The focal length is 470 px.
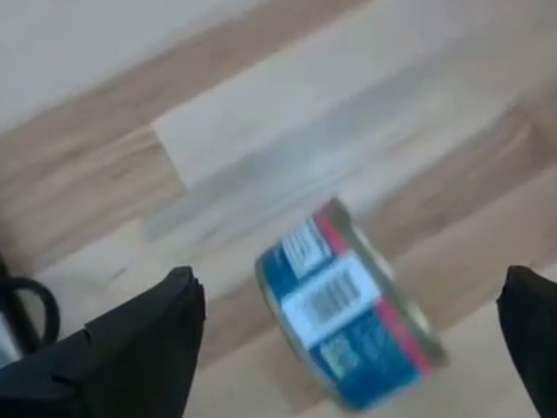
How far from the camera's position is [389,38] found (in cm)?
27.2

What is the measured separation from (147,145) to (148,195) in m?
0.028

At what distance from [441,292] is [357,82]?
5.06 inches

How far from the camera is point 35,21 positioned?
0.929 ft

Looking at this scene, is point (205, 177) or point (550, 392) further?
point (205, 177)

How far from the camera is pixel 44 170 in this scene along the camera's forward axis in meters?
0.269

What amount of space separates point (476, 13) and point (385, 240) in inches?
5.66

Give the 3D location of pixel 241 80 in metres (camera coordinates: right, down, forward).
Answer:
(-0.021, -0.075, 0.275)

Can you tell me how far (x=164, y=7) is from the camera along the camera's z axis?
0.928ft

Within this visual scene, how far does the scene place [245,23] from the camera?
28.0 centimetres

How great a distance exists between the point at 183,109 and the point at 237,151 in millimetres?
40

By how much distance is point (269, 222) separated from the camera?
0.263 m

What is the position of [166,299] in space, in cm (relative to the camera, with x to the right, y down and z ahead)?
(-2.1, 1.7, 8.8)

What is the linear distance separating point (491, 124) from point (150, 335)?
0.240 m

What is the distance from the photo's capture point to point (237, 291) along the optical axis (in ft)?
0.844

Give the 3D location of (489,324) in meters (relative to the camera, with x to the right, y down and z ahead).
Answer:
(0.114, 0.062, 0.247)

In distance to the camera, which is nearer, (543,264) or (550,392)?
(550,392)

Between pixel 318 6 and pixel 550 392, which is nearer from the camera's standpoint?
pixel 550 392

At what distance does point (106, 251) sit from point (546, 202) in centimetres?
24.3

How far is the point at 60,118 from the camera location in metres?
0.274

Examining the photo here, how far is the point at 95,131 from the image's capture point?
0.273 meters
